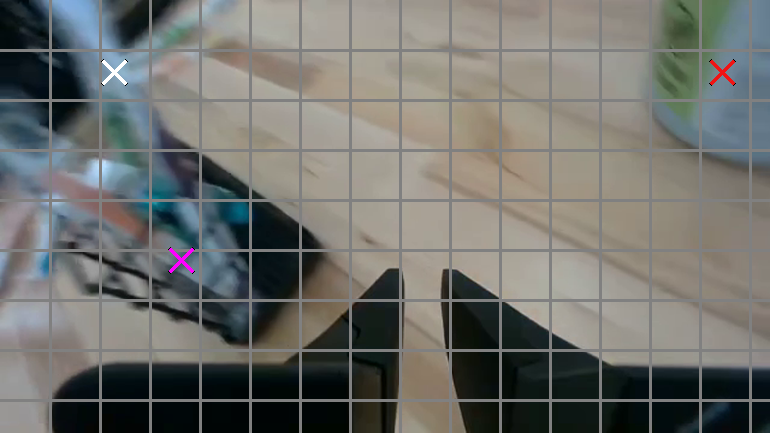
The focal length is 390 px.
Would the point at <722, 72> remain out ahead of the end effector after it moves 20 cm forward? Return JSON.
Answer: {"answer": false}
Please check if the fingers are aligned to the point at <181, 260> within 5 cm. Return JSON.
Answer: {"answer": false}
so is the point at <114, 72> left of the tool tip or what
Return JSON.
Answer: {"answer": true}
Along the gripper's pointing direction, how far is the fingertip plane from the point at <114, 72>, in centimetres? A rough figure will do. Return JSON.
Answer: {"answer_cm": 8}
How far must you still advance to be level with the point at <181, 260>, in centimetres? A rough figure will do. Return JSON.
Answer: {"answer_cm": 8}
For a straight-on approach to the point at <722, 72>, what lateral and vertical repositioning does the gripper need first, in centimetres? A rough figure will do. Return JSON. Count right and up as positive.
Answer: {"right_cm": 12, "up_cm": 6}
